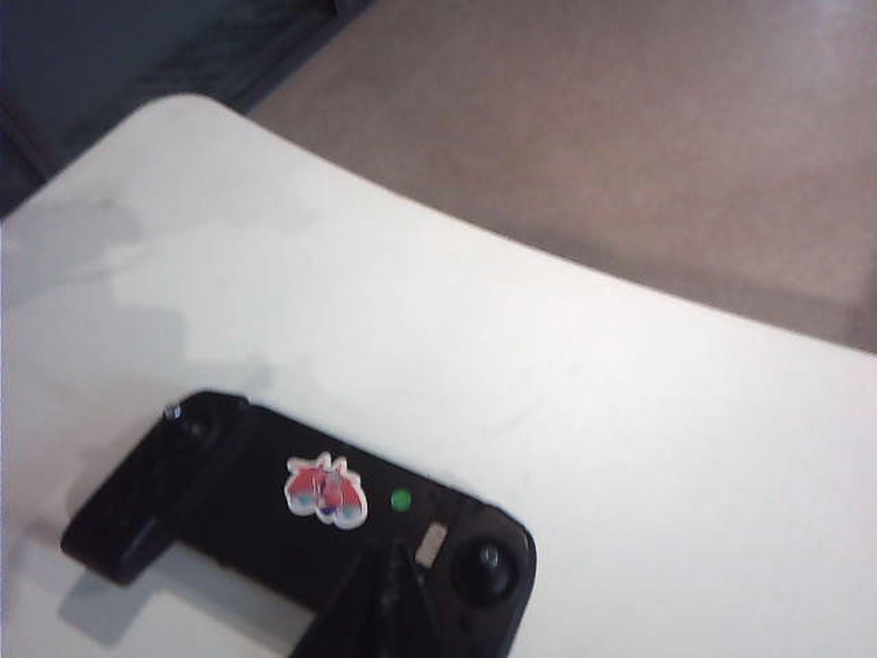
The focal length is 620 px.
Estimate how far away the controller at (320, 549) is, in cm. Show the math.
True size ≈ 21.2 cm
Endpoints: (119, 465), (516, 631)
Size in pixels = √((516 - 119)² + (631 - 465)²) = 430 px
Depth = focal length × true size / size in pixels = 620 × 21.2 / 430 = 30.6 cm
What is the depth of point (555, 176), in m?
1.638
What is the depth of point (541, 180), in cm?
163.7
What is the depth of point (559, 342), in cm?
39.1
